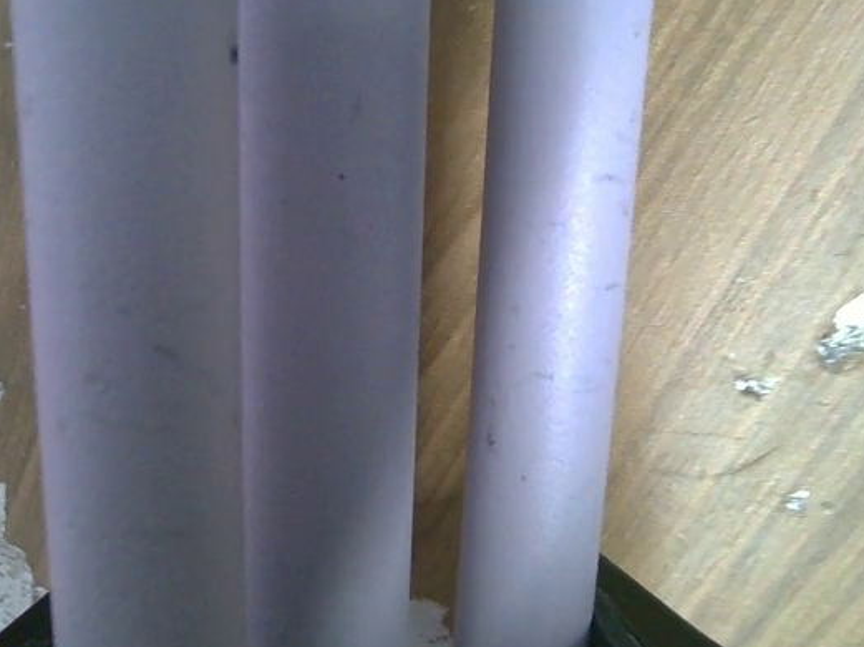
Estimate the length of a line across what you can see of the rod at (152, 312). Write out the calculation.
Actual size ~ 1.7 cm
Edge pixels: (31, 314), (237, 312)
Size in the image = sqrt((237 - 31)**2 + (314 - 312)**2) = 206 px
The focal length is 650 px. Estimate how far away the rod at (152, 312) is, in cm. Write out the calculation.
Distance from the camera = focal length * actual size / size in the image = 650 * 1.7 / 206 = 5.4 cm
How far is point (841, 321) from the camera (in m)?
0.08
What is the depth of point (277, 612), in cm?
6.1
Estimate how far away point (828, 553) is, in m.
0.09
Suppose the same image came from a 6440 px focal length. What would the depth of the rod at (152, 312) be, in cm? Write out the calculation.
Distance from the camera = focal length * actual size / size in the image = 6440 * 1.7 / 206 = 53.1 cm
